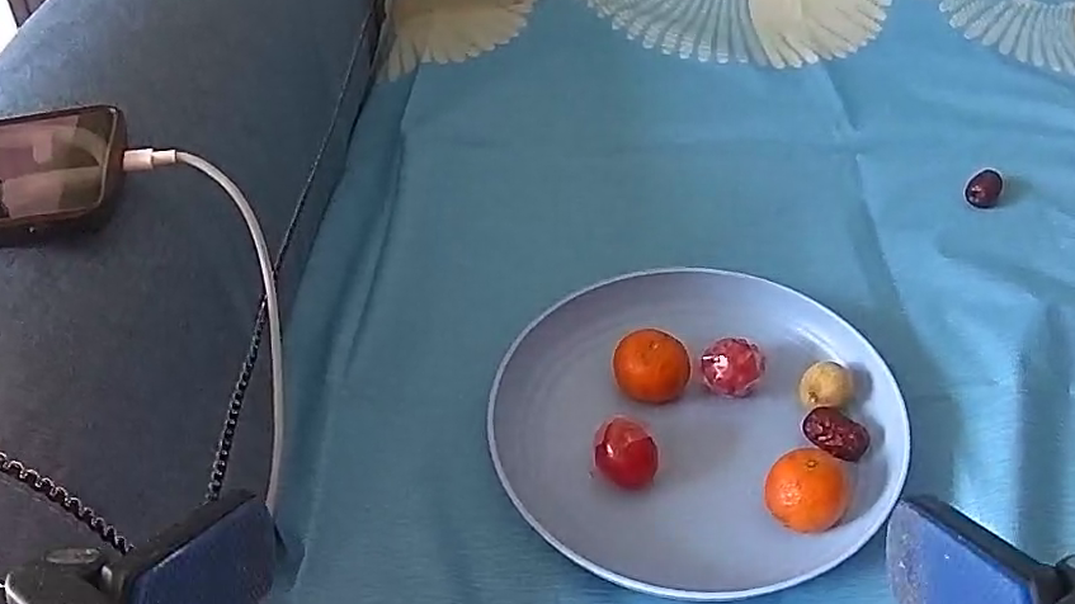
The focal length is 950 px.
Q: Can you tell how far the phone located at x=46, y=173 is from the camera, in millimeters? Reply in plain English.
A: From the viewpoint of this photo, the phone located at x=46, y=173 is 347 mm away.
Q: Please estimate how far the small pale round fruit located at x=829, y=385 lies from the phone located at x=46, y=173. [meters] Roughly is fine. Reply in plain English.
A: The real-world distance between the small pale round fruit located at x=829, y=385 and the phone located at x=46, y=173 is approximately 0.37 m.
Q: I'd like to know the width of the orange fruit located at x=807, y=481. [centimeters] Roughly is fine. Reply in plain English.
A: A grasp on the orange fruit located at x=807, y=481 requires a jaw opening of about 4 cm.
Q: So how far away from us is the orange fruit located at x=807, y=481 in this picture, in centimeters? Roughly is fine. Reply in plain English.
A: The camera is separated from the orange fruit located at x=807, y=481 by 40 cm.
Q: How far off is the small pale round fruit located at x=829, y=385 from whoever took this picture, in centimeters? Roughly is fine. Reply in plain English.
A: From the lens, the small pale round fruit located at x=829, y=385 is about 45 cm away.
